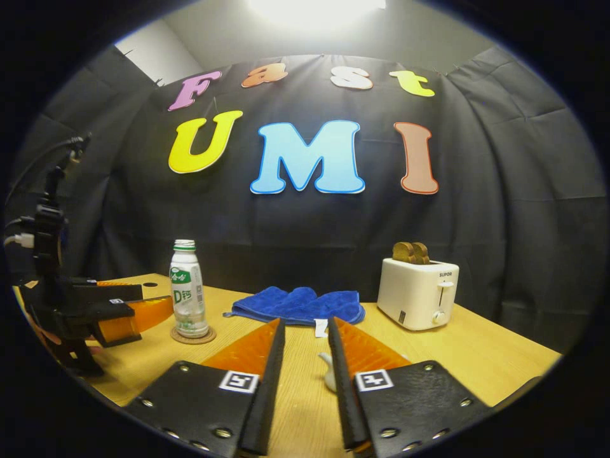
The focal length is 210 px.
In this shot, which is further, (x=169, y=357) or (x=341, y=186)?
(x=341, y=186)

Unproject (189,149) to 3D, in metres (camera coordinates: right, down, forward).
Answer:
(-0.445, -0.356, 0.634)

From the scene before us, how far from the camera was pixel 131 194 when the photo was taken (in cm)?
62.8

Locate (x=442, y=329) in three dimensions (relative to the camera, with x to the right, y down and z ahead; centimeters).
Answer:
(30.6, 24.7, 31.5)

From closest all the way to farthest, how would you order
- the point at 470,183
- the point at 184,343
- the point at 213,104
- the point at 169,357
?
the point at 169,357, the point at 184,343, the point at 470,183, the point at 213,104

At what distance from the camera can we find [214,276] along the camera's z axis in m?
0.62

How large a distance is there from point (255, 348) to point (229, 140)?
76.2cm

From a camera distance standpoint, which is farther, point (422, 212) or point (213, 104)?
point (213, 104)

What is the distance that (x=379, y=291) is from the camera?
0.51 m

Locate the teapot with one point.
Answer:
(328, 375)

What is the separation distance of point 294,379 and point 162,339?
246 millimetres

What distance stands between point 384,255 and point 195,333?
54.0cm

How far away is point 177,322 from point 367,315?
0.44m

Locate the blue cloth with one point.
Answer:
(297,305)

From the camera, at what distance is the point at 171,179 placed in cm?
62.8

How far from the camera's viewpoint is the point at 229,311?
0.44 meters

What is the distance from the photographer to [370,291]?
56.9 cm

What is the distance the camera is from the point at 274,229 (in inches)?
23.93

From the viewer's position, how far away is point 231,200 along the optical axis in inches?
24.66
